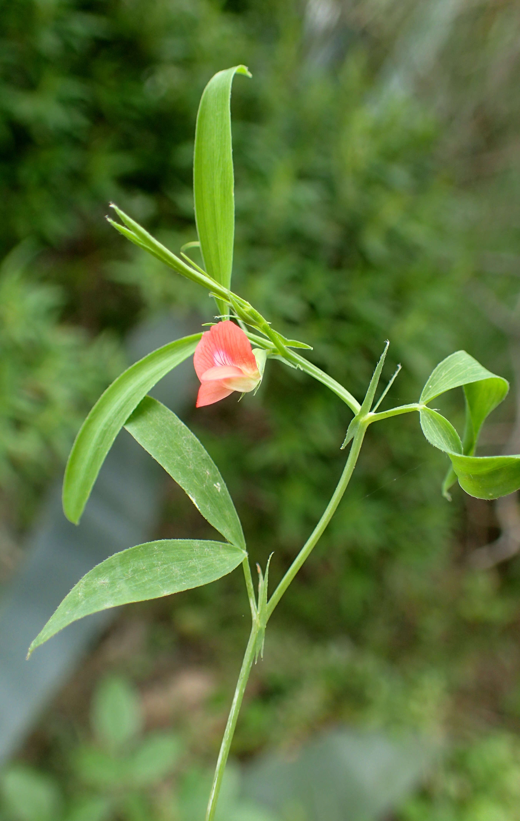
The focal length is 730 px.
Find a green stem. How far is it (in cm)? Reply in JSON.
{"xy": [321, 520], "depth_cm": 11.2}
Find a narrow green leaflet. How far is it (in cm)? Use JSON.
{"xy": [216, 177], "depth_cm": 13.6}
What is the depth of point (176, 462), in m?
0.135
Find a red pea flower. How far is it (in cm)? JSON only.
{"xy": [225, 363], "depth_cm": 12.4}
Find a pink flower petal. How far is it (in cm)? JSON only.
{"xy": [224, 349], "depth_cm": 12.3}
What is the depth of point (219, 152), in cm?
13.4
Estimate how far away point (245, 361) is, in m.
0.122
